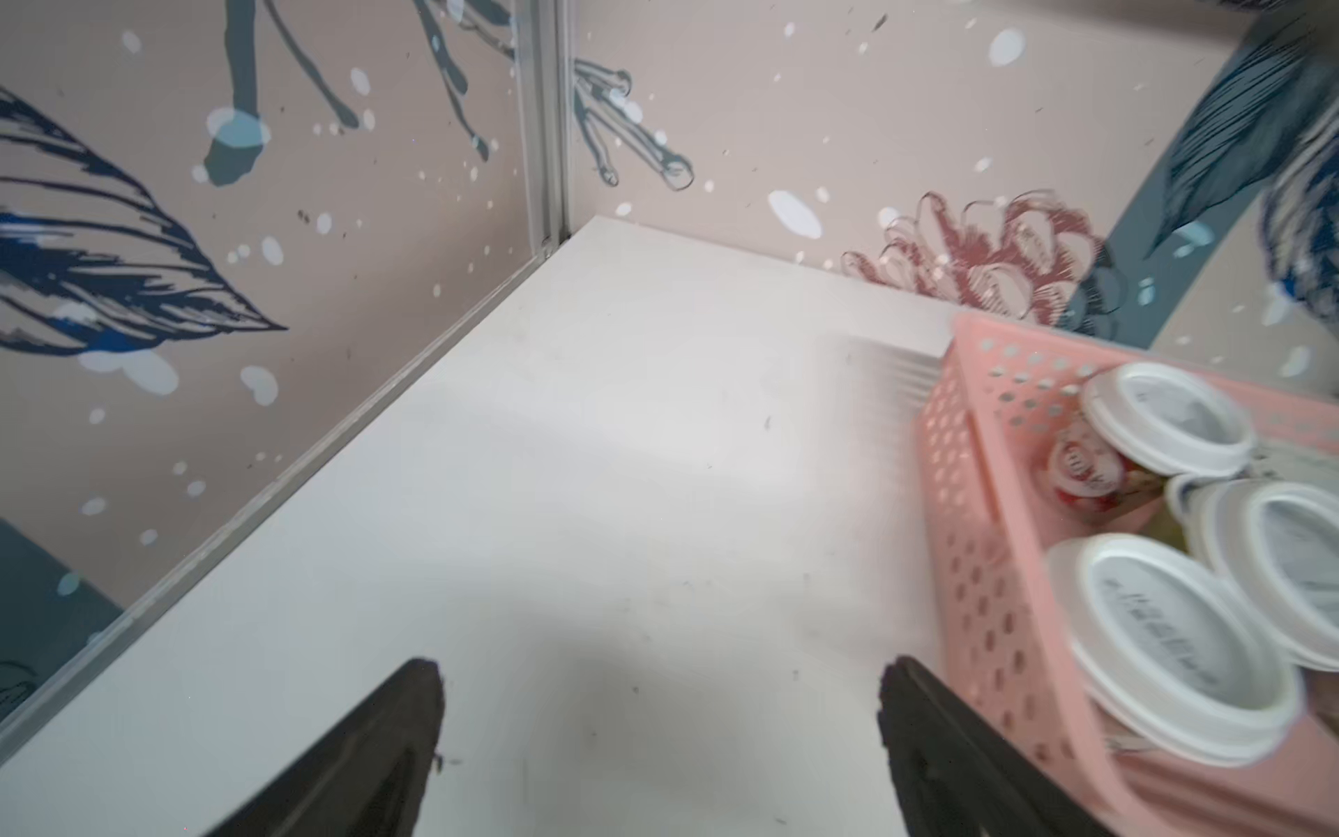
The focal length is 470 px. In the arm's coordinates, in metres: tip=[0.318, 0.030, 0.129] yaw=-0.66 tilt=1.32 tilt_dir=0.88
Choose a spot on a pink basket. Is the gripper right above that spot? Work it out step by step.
Pink basket: pixel (1015, 370)
Going straight down, the gripper lands at: (625, 813)
Error right in the image: about 0.240 m
Error up in the image: about 0.209 m
Image right, in the arm's axes = (cos(yaw), sin(yaw)) = (cos(-0.66), sin(-0.66)) = (0.790, -0.613)
Image up, in the arm's axes = (-sin(yaw), cos(yaw)) = (0.613, 0.790)
Move = error right * image right + error up * image up = 0.240 * (0.790, -0.613) + 0.209 * (0.613, 0.790) = (0.318, 0.018) m
New position = tip + move = (0.318, 0.030) + (0.318, 0.018) = (0.636, 0.048) m
Distance to move = sqrt(0.318^2 + 0.018^2) = 0.319 m
Lined up (within 0.02 m)? 0.319 >= 0.02, so no
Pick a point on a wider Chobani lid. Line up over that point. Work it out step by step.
Wider Chobani lid: pixel (1160, 431)
Going straight down, the gripper lands at: (625, 813)
Error right in the image: about 0.259 m
Error up in the image: about 0.134 m
Image right, in the arm's axes = (cos(yaw), sin(yaw)) = (cos(-0.66), sin(-0.66)) = (0.790, -0.613)
Image up, in the arm's axes = (-sin(yaw), cos(yaw)) = (0.613, 0.790)
Move = error right * image right + error up * image up = 0.259 * (0.790, -0.613) + 0.134 * (0.613, 0.790) = (0.287, -0.053) m
New position = tip + move = (0.318, 0.030) + (0.287, -0.053) = (0.605, -0.023) m
Distance to move = sqrt(0.287^2 + (-0.053)^2) = 0.292 m
Lined up to begin with (within 0.02 m)? 0.292 >= 0.02, so no
